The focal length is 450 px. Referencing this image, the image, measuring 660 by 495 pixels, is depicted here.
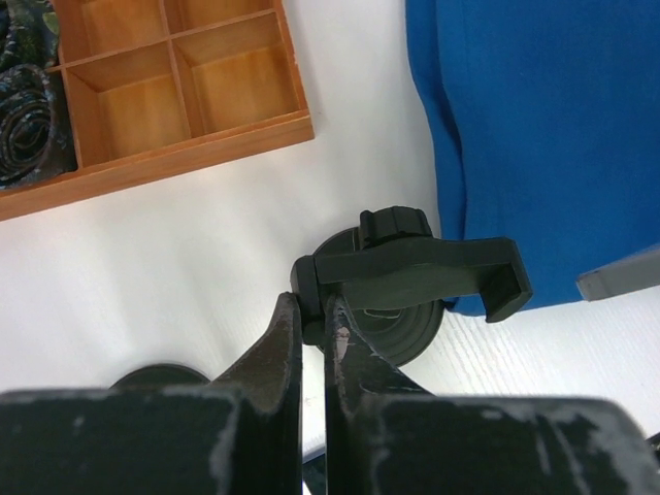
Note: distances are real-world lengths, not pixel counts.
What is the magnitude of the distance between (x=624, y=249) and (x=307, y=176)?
0.810 ft

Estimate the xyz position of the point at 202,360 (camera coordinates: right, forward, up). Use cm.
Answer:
(-10.2, 35.4, -9.0)

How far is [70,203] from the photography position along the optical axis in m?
0.371

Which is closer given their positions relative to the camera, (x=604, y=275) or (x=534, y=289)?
(x=604, y=275)

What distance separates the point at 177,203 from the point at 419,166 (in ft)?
0.659

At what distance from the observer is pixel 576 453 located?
3.2 centimetres

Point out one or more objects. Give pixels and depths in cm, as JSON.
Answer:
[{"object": "phone stand", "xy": [415, 270], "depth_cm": 14.1}]

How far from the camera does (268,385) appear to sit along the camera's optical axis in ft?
0.253

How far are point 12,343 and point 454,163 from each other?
38.0 centimetres

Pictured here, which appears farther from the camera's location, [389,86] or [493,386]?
[389,86]

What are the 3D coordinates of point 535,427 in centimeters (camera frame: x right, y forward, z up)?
(1.5, 3.3, -1.3)

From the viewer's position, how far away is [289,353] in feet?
0.308

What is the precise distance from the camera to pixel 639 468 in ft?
0.104

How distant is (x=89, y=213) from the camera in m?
0.370

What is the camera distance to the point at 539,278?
0.317m

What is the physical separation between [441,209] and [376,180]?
6.6 centimetres

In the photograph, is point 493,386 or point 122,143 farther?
point 122,143

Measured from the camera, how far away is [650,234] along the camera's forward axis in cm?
33.6
